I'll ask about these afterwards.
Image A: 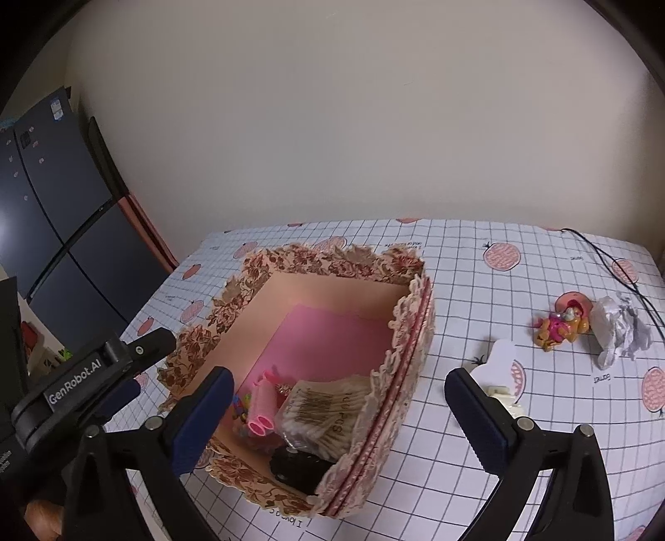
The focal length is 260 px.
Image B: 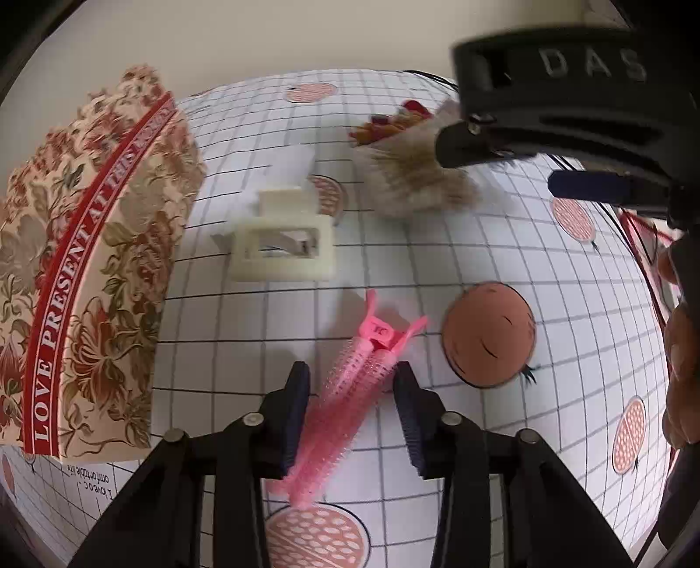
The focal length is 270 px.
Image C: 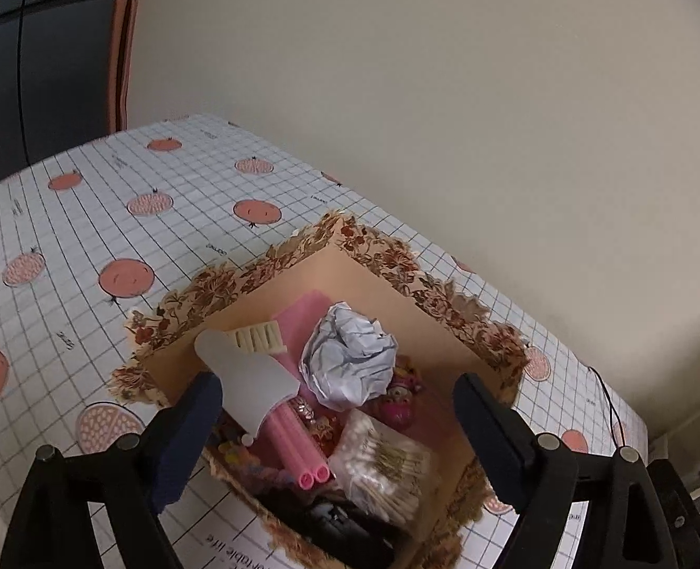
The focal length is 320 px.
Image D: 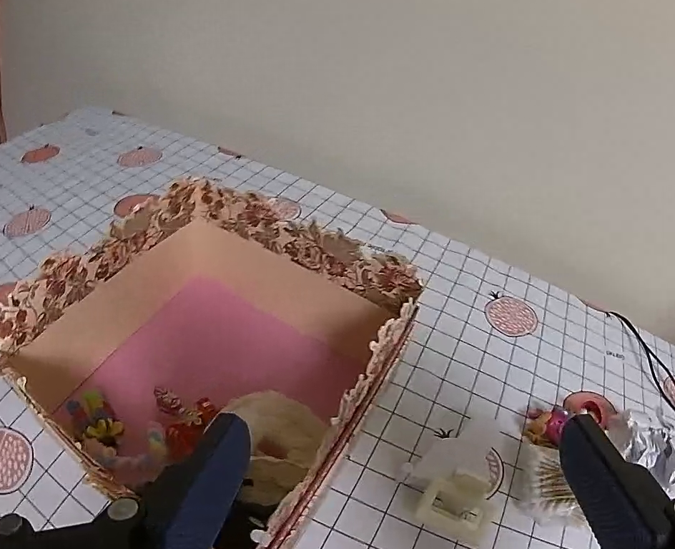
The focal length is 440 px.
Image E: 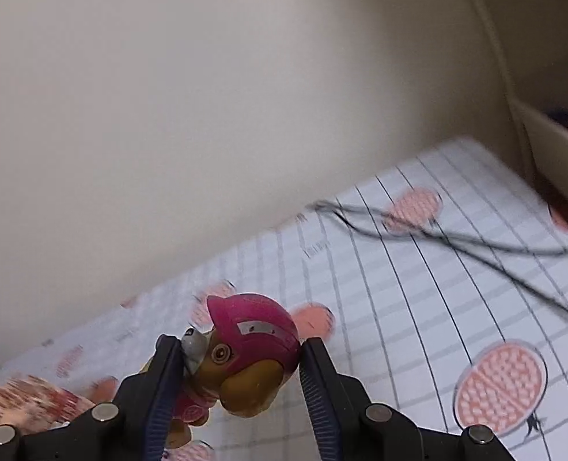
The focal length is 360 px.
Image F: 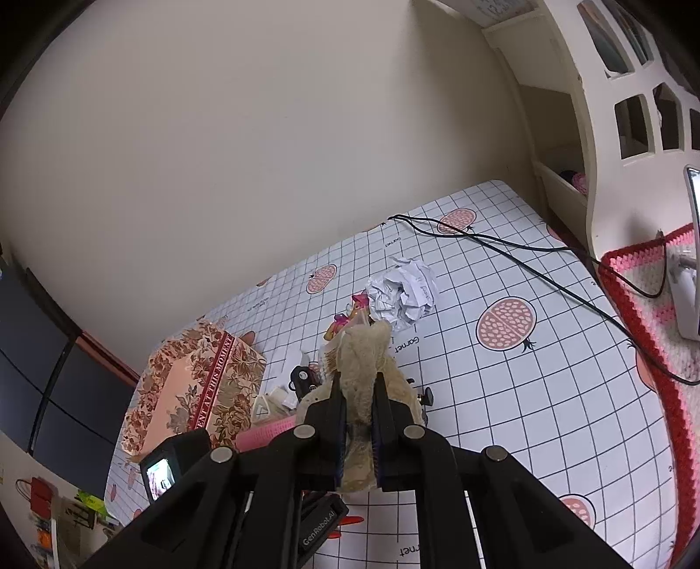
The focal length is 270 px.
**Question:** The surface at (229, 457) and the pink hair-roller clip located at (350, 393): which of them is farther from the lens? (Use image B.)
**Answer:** The pink hair-roller clip located at (350, 393).

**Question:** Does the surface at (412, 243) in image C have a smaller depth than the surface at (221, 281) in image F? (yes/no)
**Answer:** Yes.

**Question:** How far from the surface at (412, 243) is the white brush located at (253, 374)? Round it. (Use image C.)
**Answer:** Roughly 15 inches.

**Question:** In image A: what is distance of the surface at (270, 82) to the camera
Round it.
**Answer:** Roughly 16 inches.

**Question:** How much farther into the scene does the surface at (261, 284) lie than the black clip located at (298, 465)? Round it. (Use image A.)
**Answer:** Roughly 7 inches.

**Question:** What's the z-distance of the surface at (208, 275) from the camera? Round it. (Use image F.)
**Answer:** Roughly 27 inches.

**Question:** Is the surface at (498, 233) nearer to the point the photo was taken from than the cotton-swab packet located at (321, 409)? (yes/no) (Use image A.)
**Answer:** No.

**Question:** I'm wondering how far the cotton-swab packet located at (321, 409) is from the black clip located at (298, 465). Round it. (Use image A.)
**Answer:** Roughly 2 inches.

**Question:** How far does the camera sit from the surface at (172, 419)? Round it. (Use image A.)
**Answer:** Roughly 3 inches.

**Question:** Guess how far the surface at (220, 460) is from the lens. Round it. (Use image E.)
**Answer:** Roughly 9 inches.

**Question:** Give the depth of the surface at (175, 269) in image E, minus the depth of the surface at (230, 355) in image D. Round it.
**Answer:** 8 inches.

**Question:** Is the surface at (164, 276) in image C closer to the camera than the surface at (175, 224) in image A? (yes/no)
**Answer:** Yes.

